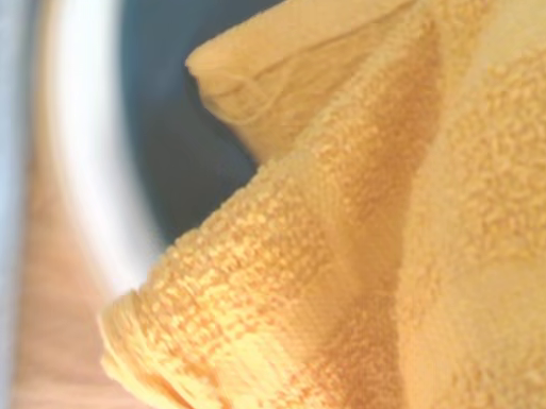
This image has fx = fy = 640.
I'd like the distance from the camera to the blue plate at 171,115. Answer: Roughly 0.187 metres.
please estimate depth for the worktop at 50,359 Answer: 0.186 metres from the camera.
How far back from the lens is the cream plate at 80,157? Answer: 0.187 metres from the camera.
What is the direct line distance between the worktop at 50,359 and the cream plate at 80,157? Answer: Just about 0.059 metres.
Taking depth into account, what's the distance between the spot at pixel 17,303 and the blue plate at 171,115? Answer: Close to 0.070 metres.
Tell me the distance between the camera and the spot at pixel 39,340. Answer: Maybe 0.186 metres.
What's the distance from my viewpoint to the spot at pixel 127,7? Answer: Roughly 0.189 metres from the viewpoint.
